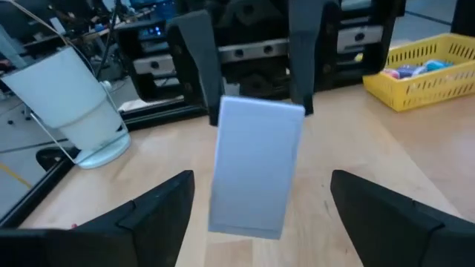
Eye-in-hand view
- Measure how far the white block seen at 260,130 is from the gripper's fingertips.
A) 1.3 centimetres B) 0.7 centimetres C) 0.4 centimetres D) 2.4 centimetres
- D)
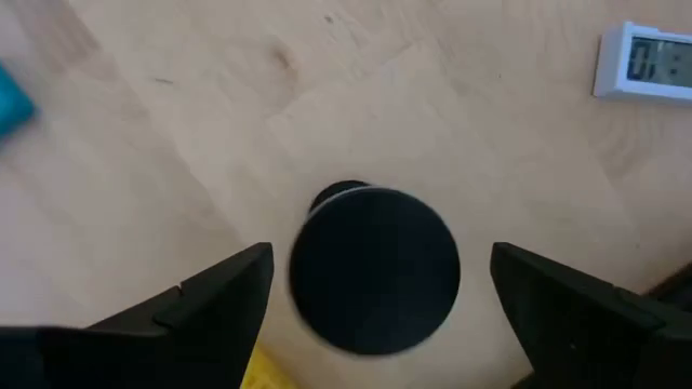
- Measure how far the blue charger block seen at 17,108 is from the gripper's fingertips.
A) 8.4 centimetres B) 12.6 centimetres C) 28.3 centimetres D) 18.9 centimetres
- D)
